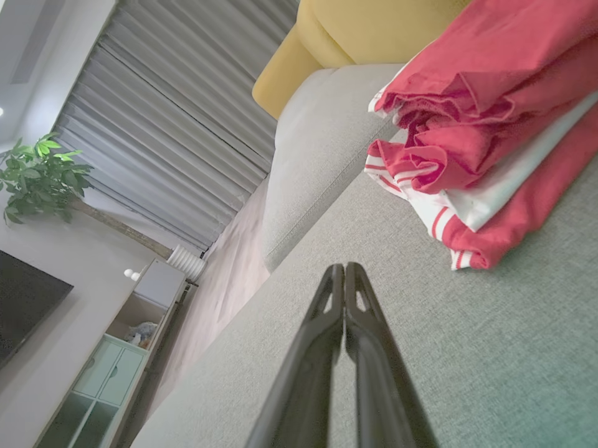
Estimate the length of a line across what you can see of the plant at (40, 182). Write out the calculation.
Real size ≈ 68.1 cm
Edge pixels: (40, 138), (41, 213)
Size in pixels = √((41 − 40)² + (213 − 138)²) = 75 px
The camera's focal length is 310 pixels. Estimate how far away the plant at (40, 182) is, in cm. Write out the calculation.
Depth = focal length × real size / size in pixels = 310 × 68.1 / 75 = 281.5 cm
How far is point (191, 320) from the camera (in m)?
2.482
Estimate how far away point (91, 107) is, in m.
3.118
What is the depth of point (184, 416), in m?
0.378
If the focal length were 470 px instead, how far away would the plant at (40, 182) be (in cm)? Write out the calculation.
Depth = focal length × real size / size in pixels = 470 × 68.1 / 75 = 426.8 cm
